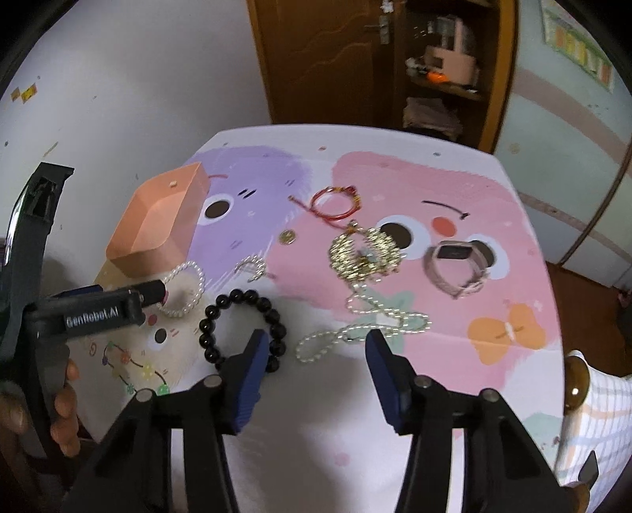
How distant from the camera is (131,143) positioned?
0.618 meters

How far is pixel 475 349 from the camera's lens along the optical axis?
0.184m

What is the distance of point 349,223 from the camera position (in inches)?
11.11

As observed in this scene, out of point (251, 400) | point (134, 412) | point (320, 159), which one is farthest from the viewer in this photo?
point (320, 159)

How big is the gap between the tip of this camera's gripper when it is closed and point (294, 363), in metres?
0.083

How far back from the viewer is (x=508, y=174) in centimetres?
70.5

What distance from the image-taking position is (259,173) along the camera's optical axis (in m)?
0.366

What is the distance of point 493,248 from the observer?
24.5 cm

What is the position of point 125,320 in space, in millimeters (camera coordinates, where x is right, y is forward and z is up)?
(-118, 113, -30)

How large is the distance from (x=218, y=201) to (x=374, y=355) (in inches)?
12.83

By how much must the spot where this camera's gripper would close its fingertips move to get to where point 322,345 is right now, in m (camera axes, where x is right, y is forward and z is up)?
(0.004, 0.076, -0.028)

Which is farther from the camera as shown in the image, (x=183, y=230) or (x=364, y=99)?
(x=364, y=99)

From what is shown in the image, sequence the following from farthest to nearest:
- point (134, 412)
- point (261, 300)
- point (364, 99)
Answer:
1. point (364, 99)
2. point (261, 300)
3. point (134, 412)

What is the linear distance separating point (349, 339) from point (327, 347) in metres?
0.020

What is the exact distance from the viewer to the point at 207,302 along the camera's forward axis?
239 mm

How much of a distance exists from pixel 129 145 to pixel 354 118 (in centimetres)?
132.9

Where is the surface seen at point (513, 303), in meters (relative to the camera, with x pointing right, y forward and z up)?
(0.220, 0.202, -0.035)

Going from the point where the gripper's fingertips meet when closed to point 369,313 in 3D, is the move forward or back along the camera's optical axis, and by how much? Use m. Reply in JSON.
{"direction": "forward", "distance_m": 0.088}

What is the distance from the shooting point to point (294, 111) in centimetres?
141.9

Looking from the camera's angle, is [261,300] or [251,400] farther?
[261,300]

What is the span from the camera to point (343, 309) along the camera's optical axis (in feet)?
0.728

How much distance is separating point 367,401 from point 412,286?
119mm

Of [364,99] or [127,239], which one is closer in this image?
[127,239]

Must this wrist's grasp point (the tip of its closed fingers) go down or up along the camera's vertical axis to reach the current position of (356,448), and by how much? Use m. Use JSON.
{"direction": "down", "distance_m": 0.103}

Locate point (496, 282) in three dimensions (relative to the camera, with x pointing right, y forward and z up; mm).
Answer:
(204, 219, -12)

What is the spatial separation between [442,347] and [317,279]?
0.139 metres

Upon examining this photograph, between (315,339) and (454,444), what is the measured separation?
0.160m
